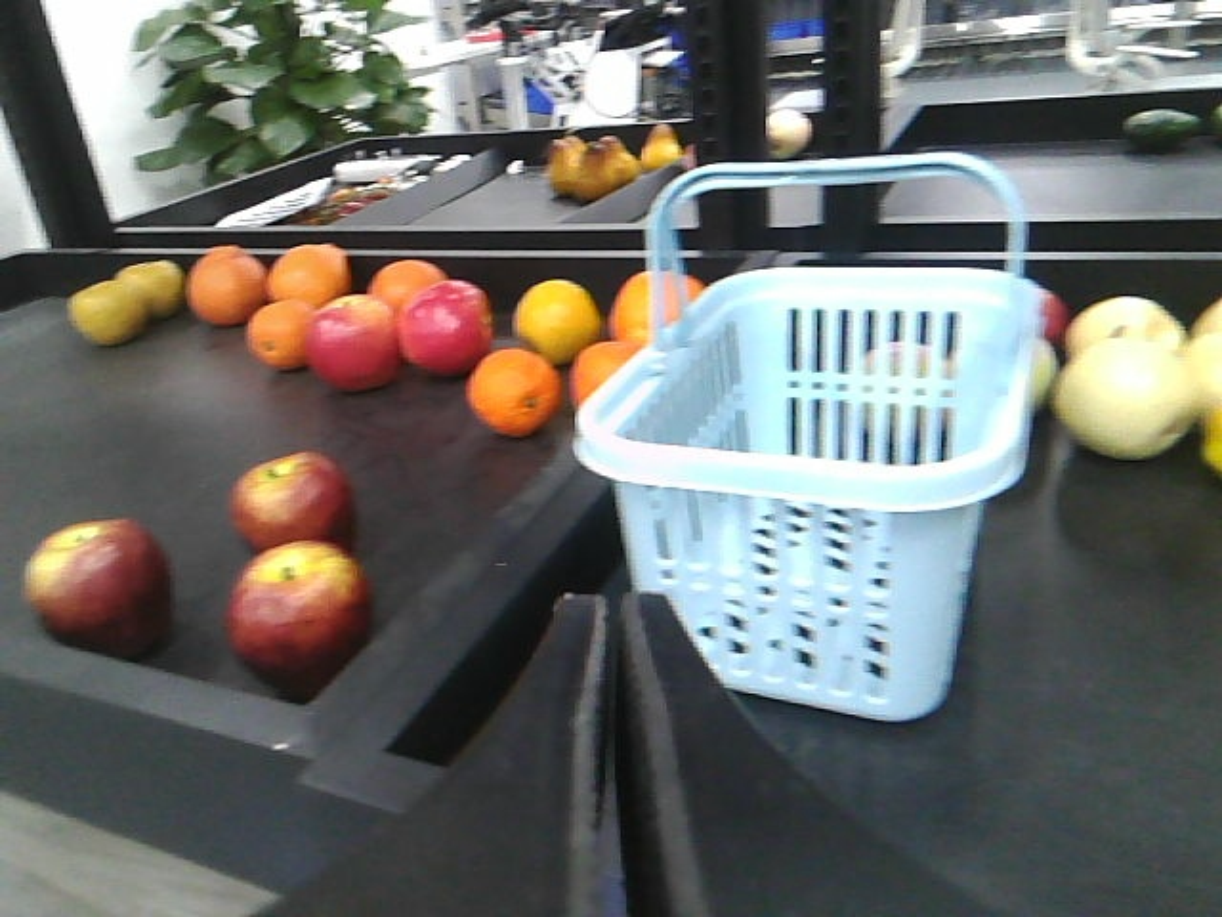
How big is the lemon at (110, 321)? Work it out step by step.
Physical span ~ 7.8 cm
Opposite edges: (101, 284), (116, 345)
Span in the image = sqrt((116 - 101)**2 + (345 - 284)**2) = 63 px
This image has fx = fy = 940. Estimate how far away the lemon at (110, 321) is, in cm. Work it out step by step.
Distance = focal length * physical span / span in the image = 940 * 7.8 / 63 = 116.4 cm
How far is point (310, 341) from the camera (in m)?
0.926
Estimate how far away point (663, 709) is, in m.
0.088
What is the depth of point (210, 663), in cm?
57.5
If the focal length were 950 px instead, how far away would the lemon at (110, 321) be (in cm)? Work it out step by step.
Distance = focal length * physical span / span in the image = 950 * 7.8 / 63 = 117.6 cm
